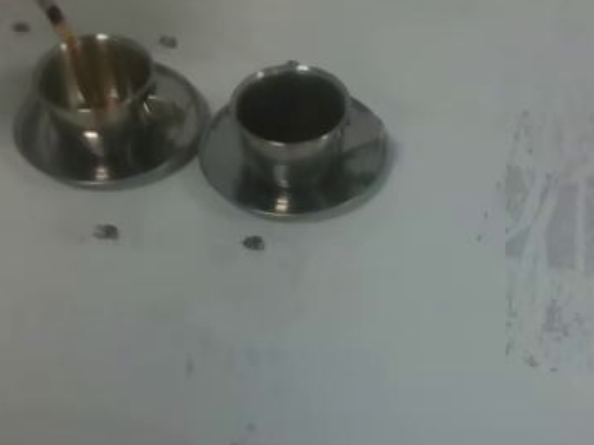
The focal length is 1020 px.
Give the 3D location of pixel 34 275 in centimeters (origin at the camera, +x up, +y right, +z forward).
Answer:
(-2.4, -11.7, 46.5)

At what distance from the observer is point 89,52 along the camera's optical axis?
0.513 m

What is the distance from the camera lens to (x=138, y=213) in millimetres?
490

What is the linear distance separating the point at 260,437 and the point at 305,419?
0.020 meters

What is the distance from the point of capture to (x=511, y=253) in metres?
0.465

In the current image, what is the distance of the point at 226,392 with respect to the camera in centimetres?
41.7

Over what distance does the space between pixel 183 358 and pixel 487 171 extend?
180mm

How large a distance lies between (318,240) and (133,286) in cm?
8.7

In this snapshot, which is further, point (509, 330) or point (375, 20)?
point (375, 20)

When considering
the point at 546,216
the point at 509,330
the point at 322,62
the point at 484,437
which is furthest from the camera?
the point at 322,62

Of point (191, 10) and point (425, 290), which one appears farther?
point (191, 10)

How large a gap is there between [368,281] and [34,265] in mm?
151

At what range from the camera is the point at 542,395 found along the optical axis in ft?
1.349

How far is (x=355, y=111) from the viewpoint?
1.694 feet

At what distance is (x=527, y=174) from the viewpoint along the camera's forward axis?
50.1 cm

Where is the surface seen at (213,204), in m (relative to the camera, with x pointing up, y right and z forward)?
(0.008, -0.040, 0.492)

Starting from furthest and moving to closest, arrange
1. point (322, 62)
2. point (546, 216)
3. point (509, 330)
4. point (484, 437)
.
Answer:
point (322, 62)
point (546, 216)
point (509, 330)
point (484, 437)

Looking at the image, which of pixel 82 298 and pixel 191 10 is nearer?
pixel 82 298

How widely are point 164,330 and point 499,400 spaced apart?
0.476 ft

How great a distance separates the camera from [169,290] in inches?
17.96

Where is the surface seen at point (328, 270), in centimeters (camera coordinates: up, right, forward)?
(-2.2, 1.4, 46.2)

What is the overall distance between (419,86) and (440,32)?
0.049 metres

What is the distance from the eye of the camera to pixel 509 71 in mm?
556
